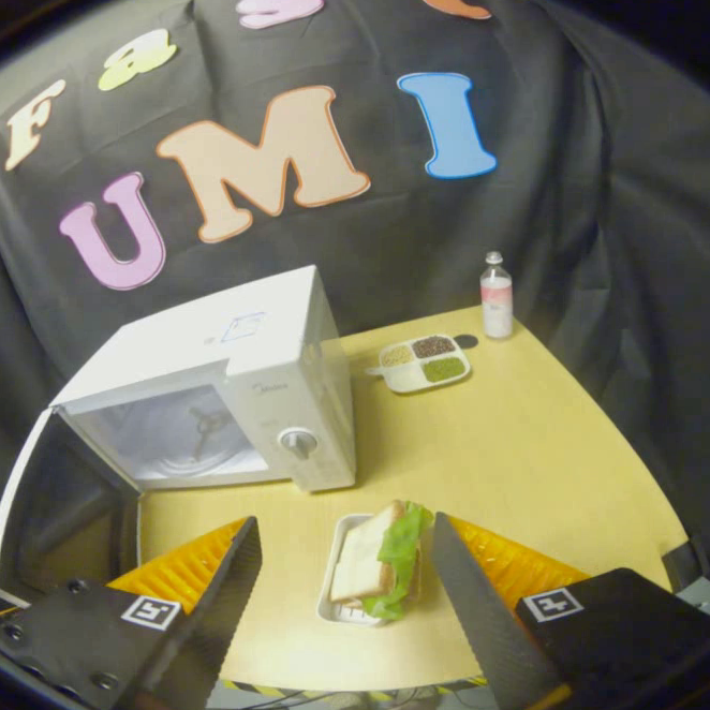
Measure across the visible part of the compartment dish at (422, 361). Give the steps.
Real size ~ 17.5 cm
Edge pixels: (377, 374), (465, 354)
Apparent size = sqrt((465 - 377)**2 + (374 - 354)**2) = 90 px
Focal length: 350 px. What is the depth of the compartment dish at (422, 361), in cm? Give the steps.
Distance from the camera = focal length * real size / apparent size = 350 * 17.5 / 90 = 68.1 cm
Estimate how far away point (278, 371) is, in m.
0.336
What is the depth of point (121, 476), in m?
0.486
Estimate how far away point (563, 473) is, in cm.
37.2
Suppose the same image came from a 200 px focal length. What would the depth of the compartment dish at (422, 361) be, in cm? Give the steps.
Distance from the camera = focal length * real size / apparent size = 200 * 17.5 / 90 = 38.9 cm
